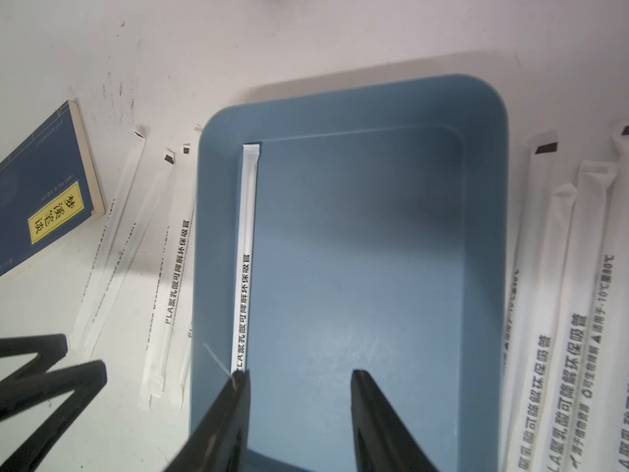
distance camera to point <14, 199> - 26.9 cm
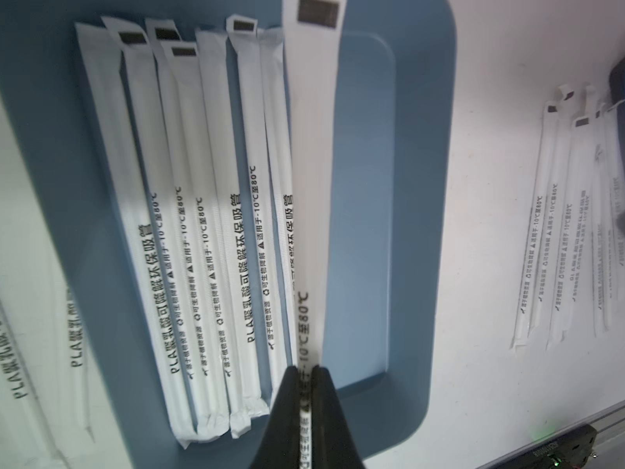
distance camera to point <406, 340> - 20.4 cm
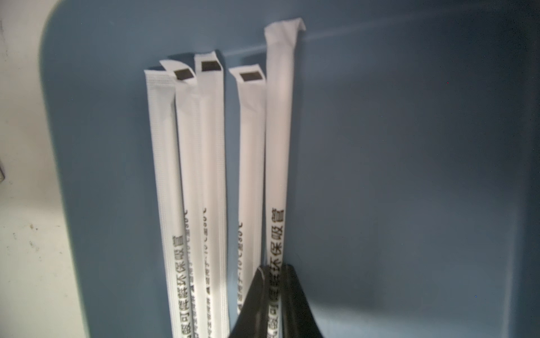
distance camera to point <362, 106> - 7.6 cm
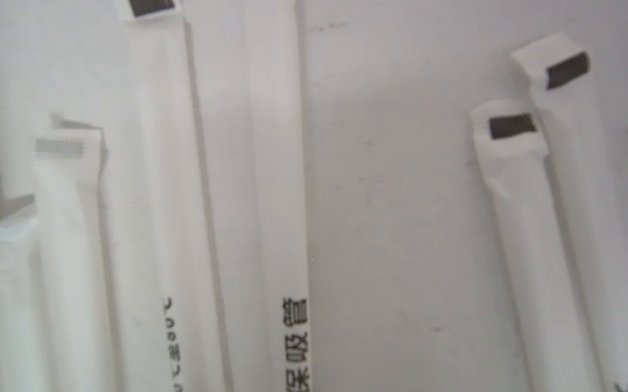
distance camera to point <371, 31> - 9.3 cm
